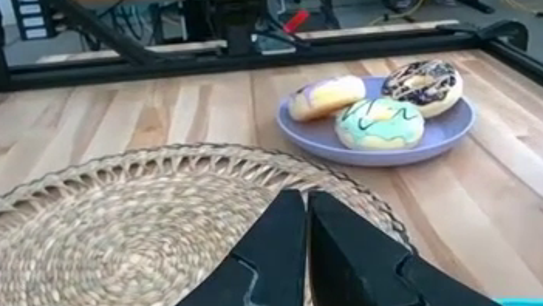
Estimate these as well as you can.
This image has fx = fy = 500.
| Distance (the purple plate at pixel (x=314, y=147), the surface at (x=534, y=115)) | 0.252 meters |
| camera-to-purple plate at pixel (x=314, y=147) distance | 0.464 meters |
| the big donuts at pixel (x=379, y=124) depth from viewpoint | 0.465 meters |
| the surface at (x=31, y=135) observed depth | 0.586 meters |
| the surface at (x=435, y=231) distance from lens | 0.371 meters |
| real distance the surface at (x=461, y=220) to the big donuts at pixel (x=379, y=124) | 0.122 meters |
